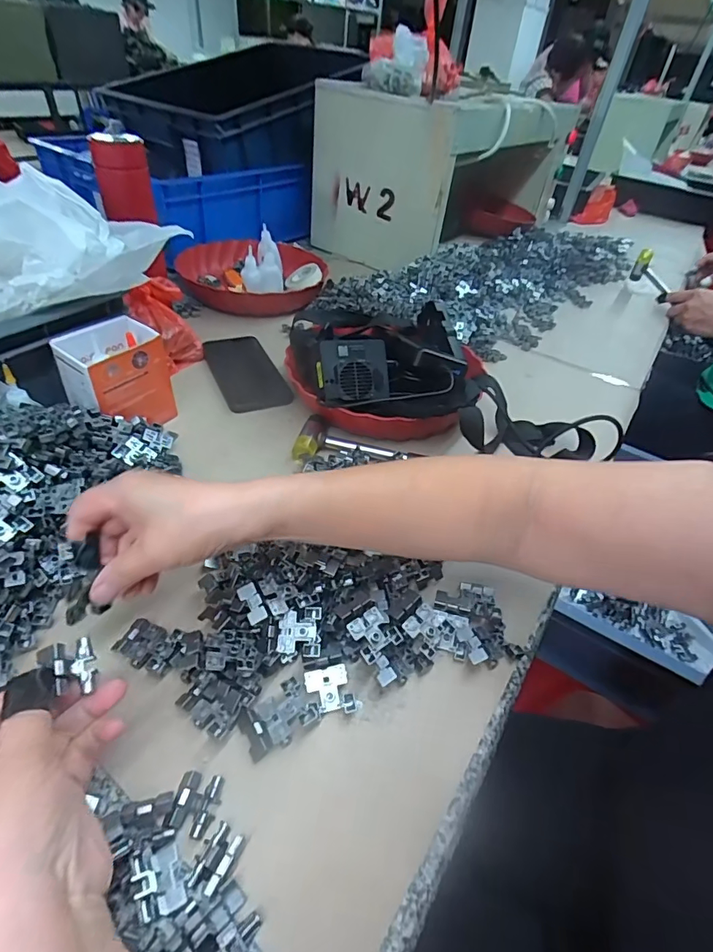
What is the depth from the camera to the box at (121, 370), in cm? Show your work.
Edge pixels: (124, 315), (160, 425)
Physical size across the line of sight ≈ 12.1 cm
Apparent size = sqrt((160 - 124)^2 + (425 - 315)^2) = 116 px
Focal length ≈ 470 px
Depth = focal length * physical size / apparent size = 470 * 12.1 / 116 = 49.0 cm
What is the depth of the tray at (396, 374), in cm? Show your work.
Edge pixels: (287, 371), (485, 371)
Physical size across the line of sight ≈ 24.3 cm
Apparent size = 485 - 287 = 198 px
Depth = focal length * physical size / apparent size = 470 * 24.3 / 198 = 57.7 cm
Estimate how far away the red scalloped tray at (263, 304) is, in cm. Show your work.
Edge pixels: (174, 265), (326, 279)
Physical size across the line of sight ≈ 26.3 cm
Apparent size = sqrt((326 - 174)^2 + (279 - 265)^2) = 153 px
Depth = focal length * physical size / apparent size = 470 * 26.3 / 153 = 80.8 cm
